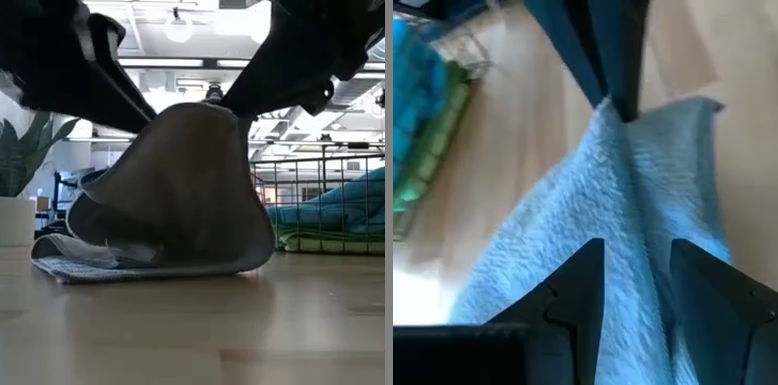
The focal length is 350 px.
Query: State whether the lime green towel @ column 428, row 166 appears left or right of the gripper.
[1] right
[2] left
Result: 2
